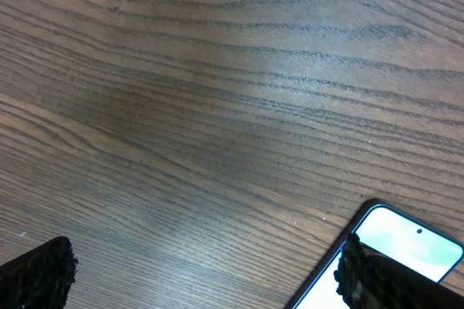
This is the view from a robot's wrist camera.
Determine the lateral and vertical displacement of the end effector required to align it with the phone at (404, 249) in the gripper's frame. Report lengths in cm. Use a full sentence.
To center the phone at (404, 249) on the tool axis, the gripper moves 12.9 cm right and 6.5 cm down.
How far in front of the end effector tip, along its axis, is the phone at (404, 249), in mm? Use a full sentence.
The axial distance from the jaws to the phone at (404, 249) is 68 mm.
